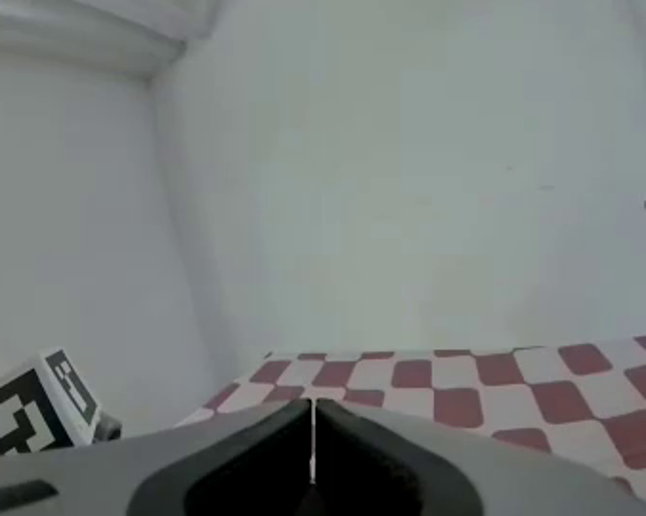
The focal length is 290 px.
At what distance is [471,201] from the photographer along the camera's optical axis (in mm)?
905

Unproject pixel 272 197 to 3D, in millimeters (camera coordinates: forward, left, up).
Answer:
(1215, 218, 260)

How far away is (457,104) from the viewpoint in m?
0.844

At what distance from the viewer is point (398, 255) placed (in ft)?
3.446

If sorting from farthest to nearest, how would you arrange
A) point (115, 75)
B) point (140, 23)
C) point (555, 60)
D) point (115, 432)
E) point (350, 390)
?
1. point (115, 75)
2. point (140, 23)
3. point (555, 60)
4. point (350, 390)
5. point (115, 432)

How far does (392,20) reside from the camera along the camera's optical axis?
845mm

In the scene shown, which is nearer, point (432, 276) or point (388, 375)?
point (388, 375)

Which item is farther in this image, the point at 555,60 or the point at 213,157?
the point at 213,157

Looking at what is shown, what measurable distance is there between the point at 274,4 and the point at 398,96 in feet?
2.344

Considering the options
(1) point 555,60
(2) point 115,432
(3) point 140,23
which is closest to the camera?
(2) point 115,432

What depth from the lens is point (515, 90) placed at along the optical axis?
0.760 metres

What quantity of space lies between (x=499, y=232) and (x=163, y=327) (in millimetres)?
1579

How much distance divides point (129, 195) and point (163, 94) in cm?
61.5

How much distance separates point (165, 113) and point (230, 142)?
53.8 centimetres

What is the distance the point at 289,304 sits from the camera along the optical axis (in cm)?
130.6

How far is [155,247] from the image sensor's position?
1397mm

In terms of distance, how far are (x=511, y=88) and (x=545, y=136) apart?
0.189 m

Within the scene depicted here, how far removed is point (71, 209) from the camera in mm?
1007

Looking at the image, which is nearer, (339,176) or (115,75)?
(339,176)

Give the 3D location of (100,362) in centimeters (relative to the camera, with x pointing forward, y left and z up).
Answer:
(104.0, 97.7, -46.5)

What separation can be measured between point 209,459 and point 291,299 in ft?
4.096

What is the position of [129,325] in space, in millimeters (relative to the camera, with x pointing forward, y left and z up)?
(1204, 925, -329)

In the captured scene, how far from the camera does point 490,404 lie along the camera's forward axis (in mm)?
336
